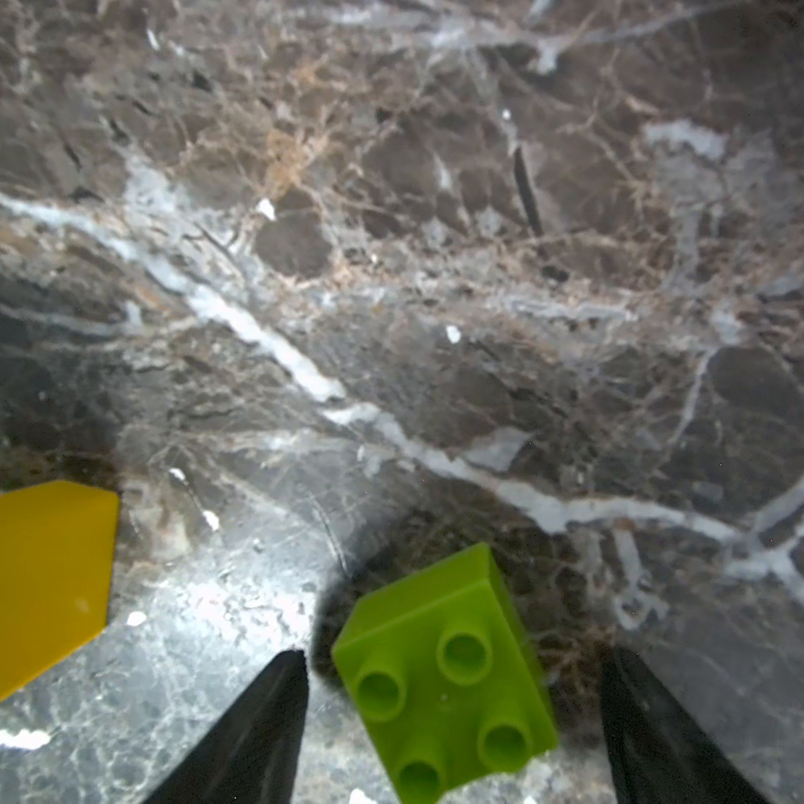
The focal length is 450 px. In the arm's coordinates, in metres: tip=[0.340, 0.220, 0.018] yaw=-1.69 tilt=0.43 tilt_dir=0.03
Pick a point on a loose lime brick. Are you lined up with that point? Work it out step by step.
Loose lime brick: at (443, 683)
Where the gripper would land: (448, 670)
Gap right in the image ≈ 0.000 m
Gap up in the image ≈ 0.007 m (as if seen from straight overhead; perspective puts the point's pixel below the landing spot)
Image right, in the arm's axes = (cos(yaw), sin(yaw)) = (cos(-1.69), sin(-1.69)) = (-0.119, -0.993)
Image up, in the arm's axes = (-sin(yaw), cos(yaw)) = (0.993, -0.119)
Move = gap right * image right + gap up * image up = 0.000 * (-0.119, -0.993) + 0.007 * (0.993, -0.119) = (0.007, -0.001) m
New position = tip + move = (0.340, 0.220) + (0.007, -0.001) = (0.347, 0.219) m
Length of the move = sqrt(0.007^2 + (-0.001)^2) = 0.007 m
Lined up (within 0.02 m)? 0.007 < 0.02, so yes
